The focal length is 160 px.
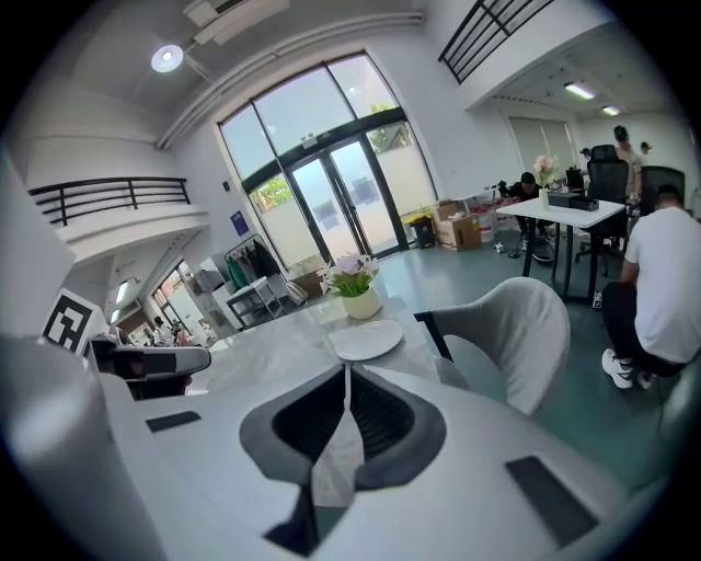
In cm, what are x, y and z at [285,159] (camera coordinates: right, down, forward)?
(-123.9, -243.2, 261.7)

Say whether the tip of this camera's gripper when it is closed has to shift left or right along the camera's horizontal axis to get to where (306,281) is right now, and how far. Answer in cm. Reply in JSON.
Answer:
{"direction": "left", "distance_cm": 80.3}

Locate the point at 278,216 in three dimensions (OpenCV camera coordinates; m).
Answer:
(-1.448, -1.413, 3.084)

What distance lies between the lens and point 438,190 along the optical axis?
265.1 cm

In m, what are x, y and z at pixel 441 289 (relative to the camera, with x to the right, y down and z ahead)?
(1.012, 0.047, 1.677)

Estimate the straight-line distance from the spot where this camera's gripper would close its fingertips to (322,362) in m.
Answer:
0.34

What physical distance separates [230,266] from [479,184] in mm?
5025

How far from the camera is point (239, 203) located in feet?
8.78

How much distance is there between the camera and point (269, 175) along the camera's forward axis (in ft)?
9.01

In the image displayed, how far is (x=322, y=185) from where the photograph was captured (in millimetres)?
2856

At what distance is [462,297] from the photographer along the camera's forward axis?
1.42m

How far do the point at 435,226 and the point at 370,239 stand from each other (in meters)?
1.25

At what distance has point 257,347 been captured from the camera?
1.994ft

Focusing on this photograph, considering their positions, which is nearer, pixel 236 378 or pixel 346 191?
pixel 236 378

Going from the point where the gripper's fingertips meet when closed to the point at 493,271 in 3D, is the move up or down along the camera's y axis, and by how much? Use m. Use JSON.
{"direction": "up", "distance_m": 0.213}

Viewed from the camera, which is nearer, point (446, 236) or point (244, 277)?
point (446, 236)

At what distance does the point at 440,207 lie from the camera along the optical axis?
7.763 feet

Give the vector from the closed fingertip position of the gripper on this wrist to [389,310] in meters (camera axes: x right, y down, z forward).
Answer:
(0.127, 0.023, 0.381)

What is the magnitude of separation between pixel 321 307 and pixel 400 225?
288.9 cm

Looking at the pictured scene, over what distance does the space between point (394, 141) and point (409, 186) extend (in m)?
0.92

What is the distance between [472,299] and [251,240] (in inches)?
136.87

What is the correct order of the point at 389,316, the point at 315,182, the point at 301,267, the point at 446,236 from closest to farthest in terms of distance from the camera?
1. the point at 389,316
2. the point at 446,236
3. the point at 315,182
4. the point at 301,267

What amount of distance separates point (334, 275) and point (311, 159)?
127.61 inches

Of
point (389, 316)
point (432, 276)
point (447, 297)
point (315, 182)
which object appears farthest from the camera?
point (315, 182)

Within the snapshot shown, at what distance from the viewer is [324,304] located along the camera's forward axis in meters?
0.74

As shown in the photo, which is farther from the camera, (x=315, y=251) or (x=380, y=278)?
(x=315, y=251)

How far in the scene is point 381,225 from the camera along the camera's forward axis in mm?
3102
